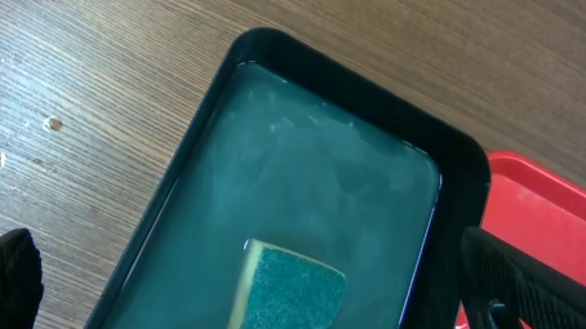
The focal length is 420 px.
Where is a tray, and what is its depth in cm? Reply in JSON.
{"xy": [266, 49], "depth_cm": 27.0}
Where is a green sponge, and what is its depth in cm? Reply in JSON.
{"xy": [292, 288], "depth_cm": 23.0}
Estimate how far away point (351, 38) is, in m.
0.317
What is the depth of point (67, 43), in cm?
26.5
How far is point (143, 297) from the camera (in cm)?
23.6
